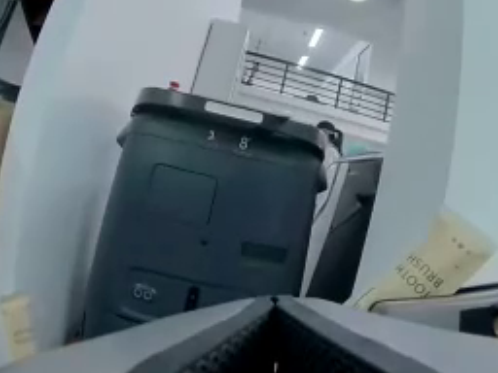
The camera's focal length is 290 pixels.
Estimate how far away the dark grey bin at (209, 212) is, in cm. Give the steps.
Physical size ≈ 50.9 cm
Edges: (108, 208), (306, 251)
Size in pixels = sqrt((306 - 108)^2 + (251 - 208)^2) = 203 px
Distance from the camera = focal length * physical size / size in pixels = 290 * 50.9 / 203 = 72.7 cm
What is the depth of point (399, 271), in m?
0.18
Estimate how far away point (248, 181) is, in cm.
69.1
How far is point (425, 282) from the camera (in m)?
0.17
